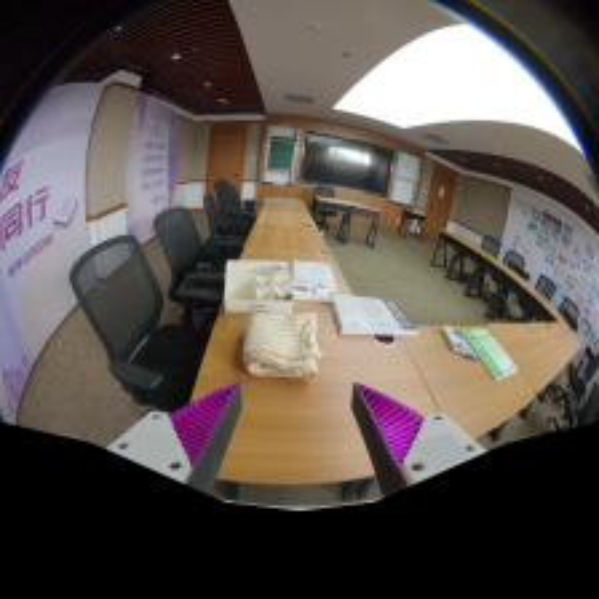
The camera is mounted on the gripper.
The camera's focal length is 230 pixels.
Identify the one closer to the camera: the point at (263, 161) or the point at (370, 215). the point at (370, 215)
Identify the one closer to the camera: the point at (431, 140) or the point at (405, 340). the point at (405, 340)
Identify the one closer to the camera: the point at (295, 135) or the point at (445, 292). the point at (445, 292)
